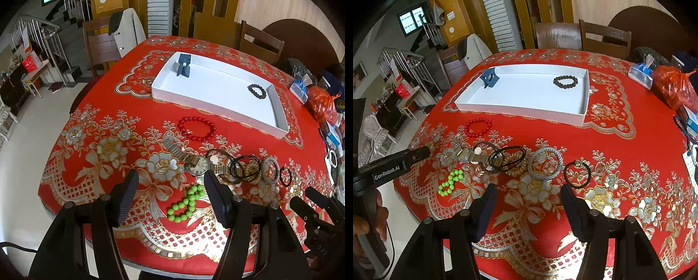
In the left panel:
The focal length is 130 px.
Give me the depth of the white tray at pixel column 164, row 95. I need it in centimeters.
Around 26.5 centimeters
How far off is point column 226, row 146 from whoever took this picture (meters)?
Around 0.235 meters
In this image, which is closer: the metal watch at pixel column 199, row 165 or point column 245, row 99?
The metal watch at pixel column 199, row 165
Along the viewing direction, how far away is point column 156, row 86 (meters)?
Around 0.279 meters
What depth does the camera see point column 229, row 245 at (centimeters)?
Around 4.2 centimeters
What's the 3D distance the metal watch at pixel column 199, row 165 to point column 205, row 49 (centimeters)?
Around 51.1 centimeters
